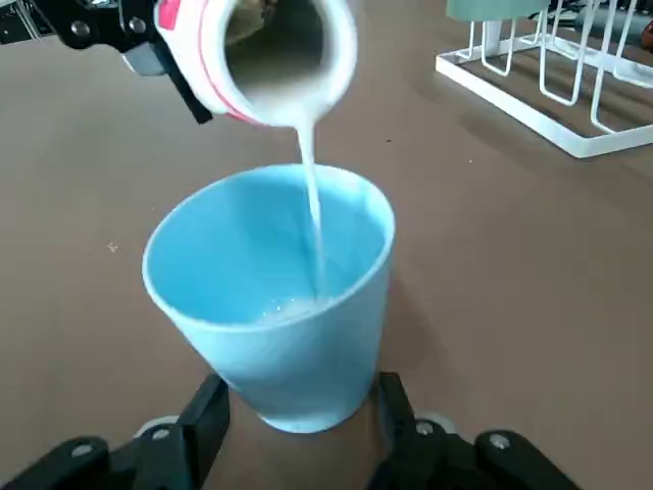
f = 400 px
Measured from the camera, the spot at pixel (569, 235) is 21.9 cm away.
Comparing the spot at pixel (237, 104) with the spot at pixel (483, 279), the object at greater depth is the spot at pixel (483, 279).
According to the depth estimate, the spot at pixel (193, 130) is 39.5 cm from the camera.
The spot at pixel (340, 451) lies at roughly 14.8 cm from the camera.
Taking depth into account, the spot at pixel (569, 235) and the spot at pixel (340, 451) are 17.0 cm apart.
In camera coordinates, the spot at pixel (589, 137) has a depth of 29.0 cm.
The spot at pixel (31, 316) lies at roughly 22.3 cm from the camera.
